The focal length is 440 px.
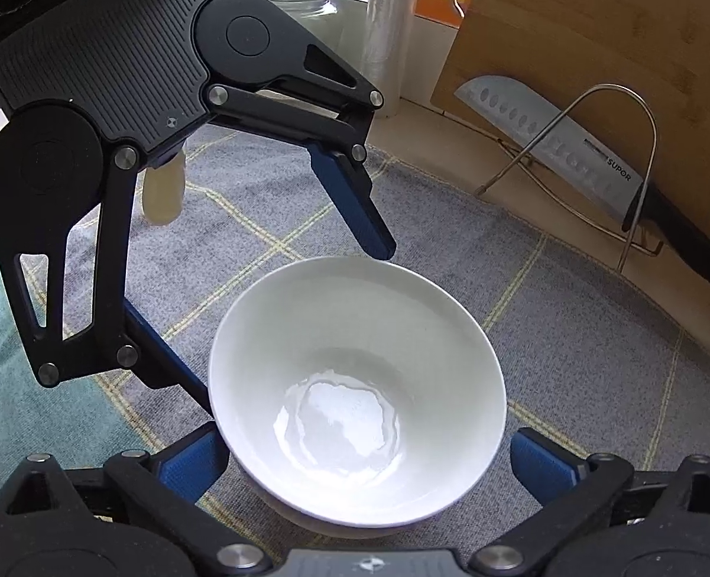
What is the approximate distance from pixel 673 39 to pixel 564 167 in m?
0.150

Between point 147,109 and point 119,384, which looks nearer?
point 147,109

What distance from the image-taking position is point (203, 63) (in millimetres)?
132

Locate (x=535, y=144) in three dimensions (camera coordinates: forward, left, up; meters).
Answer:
(0.330, -0.147, 0.122)

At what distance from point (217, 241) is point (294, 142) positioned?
17.1 cm

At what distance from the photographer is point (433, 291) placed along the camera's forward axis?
0.171m

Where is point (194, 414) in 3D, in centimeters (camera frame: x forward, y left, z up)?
(23.0, 9.2, -7.0)

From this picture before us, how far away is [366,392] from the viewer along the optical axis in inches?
6.67

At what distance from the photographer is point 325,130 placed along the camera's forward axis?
0.162 m

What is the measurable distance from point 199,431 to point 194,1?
0.145 metres

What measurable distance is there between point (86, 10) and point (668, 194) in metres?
0.377

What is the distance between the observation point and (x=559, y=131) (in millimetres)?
309

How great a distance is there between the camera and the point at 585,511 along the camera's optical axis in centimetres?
6.2

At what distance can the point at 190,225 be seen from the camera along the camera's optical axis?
12.49 inches

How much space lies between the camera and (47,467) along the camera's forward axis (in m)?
0.071

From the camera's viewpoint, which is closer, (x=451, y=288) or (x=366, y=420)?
(x=366, y=420)

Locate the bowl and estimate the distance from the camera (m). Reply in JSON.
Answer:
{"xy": [357, 389], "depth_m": 0.170}

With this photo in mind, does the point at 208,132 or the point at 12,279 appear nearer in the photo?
the point at 12,279
